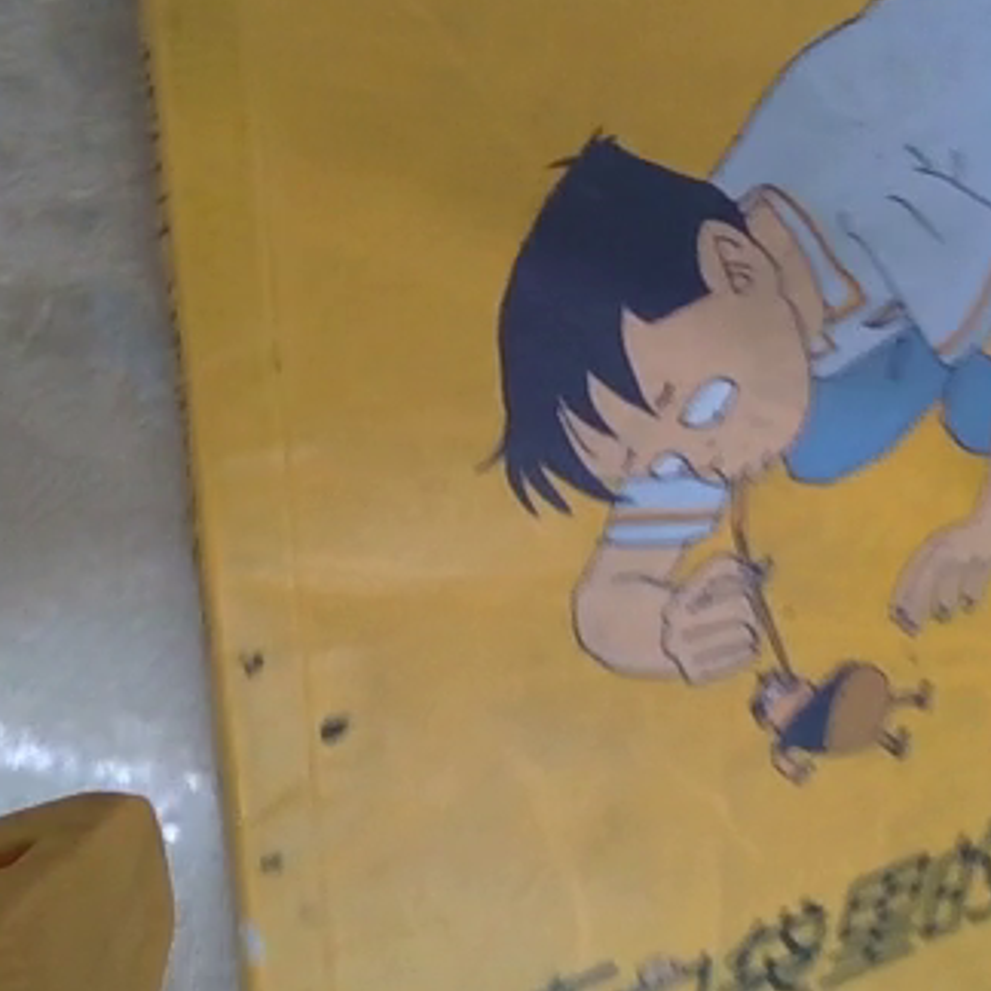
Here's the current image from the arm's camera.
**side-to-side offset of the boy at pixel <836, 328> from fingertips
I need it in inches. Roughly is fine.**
Right: 1in.

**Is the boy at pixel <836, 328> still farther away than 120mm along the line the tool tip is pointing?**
Nope.

